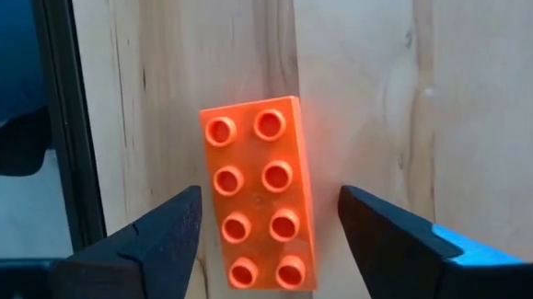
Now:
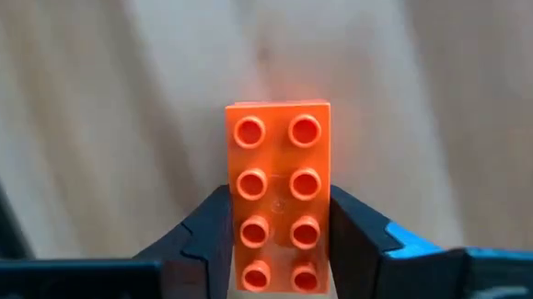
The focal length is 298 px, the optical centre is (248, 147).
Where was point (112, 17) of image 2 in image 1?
out of view
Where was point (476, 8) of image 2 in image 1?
out of view
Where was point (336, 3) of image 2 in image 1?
out of view
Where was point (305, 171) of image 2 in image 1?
moved
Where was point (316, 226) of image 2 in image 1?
moved
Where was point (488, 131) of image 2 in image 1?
out of view
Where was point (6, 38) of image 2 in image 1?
out of view
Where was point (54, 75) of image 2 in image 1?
out of view
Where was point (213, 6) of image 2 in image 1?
out of view
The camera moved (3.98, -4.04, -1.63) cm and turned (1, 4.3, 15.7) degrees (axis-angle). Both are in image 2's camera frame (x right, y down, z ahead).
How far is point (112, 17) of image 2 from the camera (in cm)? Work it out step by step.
Same point in image 1: out of view, so can't triangulate
Depth by eye ≈ 10.6 cm
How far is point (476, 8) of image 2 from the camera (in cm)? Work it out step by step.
Same point in image 1: out of view, so can't triangulate
Depth by eye ≈ 9.1 cm
